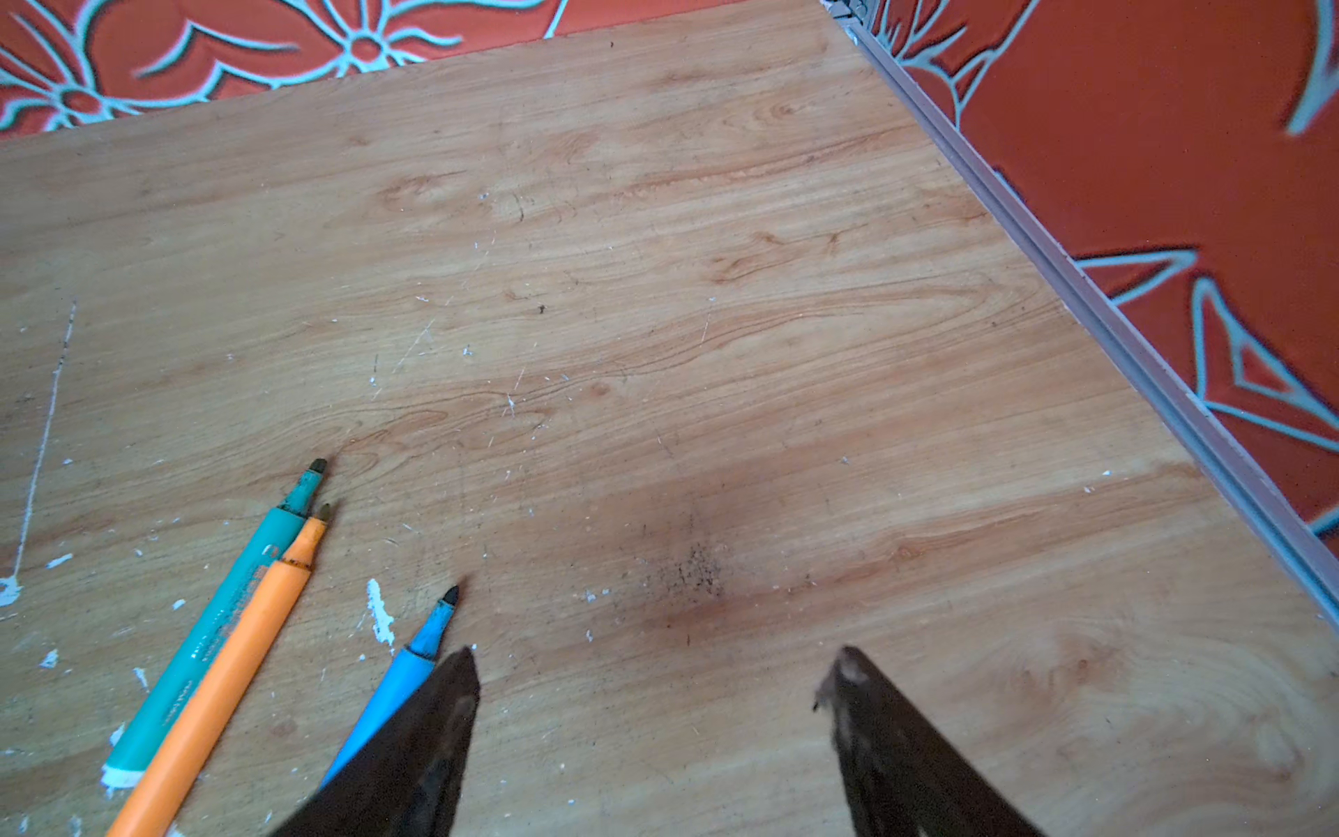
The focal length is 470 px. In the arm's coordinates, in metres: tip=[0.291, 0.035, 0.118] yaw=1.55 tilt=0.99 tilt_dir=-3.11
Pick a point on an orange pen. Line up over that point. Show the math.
Orange pen: at (164, 792)
Where the gripper would land: (669, 683)
Offset right in the image: about -0.179 m
Offset up in the image: about -0.032 m
Image right, in the arm's axes = (cos(yaw), sin(yaw)) = (cos(1.55), sin(1.55)) = (0.021, 1.000)
Image up, in the arm's axes = (-sin(yaw), cos(yaw)) = (-1.000, 0.021)
Move = offset right * image right + offset up * image up = -0.179 * (0.021, 1.000) + (-0.032) * (-1.000, 0.021) = (0.028, -0.180) m
Goal = tip + move = (0.291, 0.035) + (0.028, -0.180) = (0.319, -0.145) m
Length of the move = sqrt(0.028^2 + (-0.180)^2) = 0.182 m
Lined up before the move (within 0.02 m)? 0.182 >= 0.02, so no
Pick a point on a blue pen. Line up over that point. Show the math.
Blue pen: at (411, 667)
Where the gripper would land: (669, 683)
Offset right in the image: about -0.098 m
Offset up in the image: about 0.005 m
Image right, in the arm's axes = (cos(yaw), sin(yaw)) = (cos(1.55), sin(1.55)) = (0.021, 1.000)
Image up, in the arm's axes = (-sin(yaw), cos(yaw)) = (-1.000, 0.021)
Move = offset right * image right + offset up * image up = -0.098 * (0.021, 1.000) + 0.005 * (-1.000, 0.021) = (-0.007, -0.098) m
Goal = tip + move = (0.291, 0.035) + (-0.007, -0.098) = (0.284, -0.063) m
Length of the move = sqrt((-0.007)^2 + (-0.098)^2) = 0.098 m
Lined up before the move (within 0.02 m)? 0.098 >= 0.02, so no
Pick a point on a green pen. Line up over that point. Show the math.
Green pen: at (132, 754)
Where the gripper would land: (669, 683)
Offset right in the image: about -0.195 m
Offset up in the image: about -0.021 m
Image right, in the arm's axes = (cos(yaw), sin(yaw)) = (cos(1.55), sin(1.55)) = (0.021, 1.000)
Image up, in the arm's axes = (-sin(yaw), cos(yaw)) = (-1.000, 0.021)
Move = offset right * image right + offset up * image up = -0.195 * (0.021, 1.000) + (-0.021) * (-1.000, 0.021) = (0.017, -0.195) m
Goal = tip + move = (0.291, 0.035) + (0.017, -0.195) = (0.308, -0.160) m
Length of the move = sqrt(0.017^2 + (-0.195)^2) = 0.196 m
Lined up before the move (within 0.02 m)? 0.196 >= 0.02, so no
